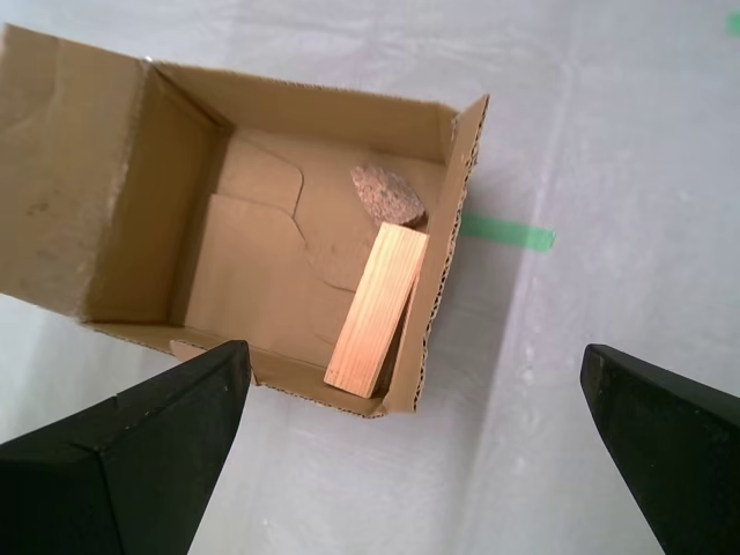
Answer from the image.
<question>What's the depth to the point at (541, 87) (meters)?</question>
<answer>Around 0.384 meters.</answer>
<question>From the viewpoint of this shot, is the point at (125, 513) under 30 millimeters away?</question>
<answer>No</answer>
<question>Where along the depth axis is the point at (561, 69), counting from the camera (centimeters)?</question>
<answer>The point at (561, 69) sits about 38.3 centimeters away.</answer>
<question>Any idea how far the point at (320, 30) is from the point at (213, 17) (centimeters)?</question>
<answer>Looks like 11.4 centimeters.</answer>
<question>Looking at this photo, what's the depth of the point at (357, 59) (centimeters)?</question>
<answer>Somewhere near 41.3 centimeters.</answer>
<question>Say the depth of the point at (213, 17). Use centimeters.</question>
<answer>44.2 centimeters from the camera.</answer>
